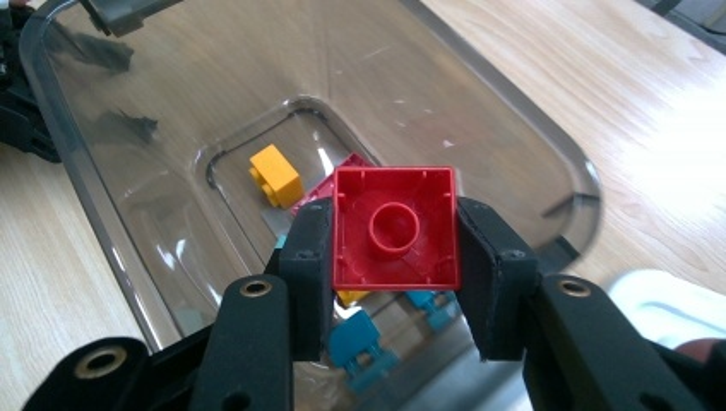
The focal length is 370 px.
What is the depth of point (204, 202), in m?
0.273
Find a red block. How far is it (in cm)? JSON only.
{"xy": [394, 226], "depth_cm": 10.4}
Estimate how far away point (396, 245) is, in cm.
10.5
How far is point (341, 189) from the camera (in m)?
0.108
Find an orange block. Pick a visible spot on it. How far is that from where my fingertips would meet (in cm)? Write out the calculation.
Where the fingertips would meet: at (391, 226), depth ≈ 11.2 cm
Orange block: at (276, 175), depth ≈ 24.1 cm
Ahead = object depth − fingertip depth = 24.1 − 11.2 = 12.9 cm
Right of the fingertips ≈ -6.4 cm
Down from the fingertips ≈ -2.6 cm
Straight-line distance = √(ahead² + right² + down²) = √(12.9² + (-6.4)² + (-2.6)²) = 14.6 cm
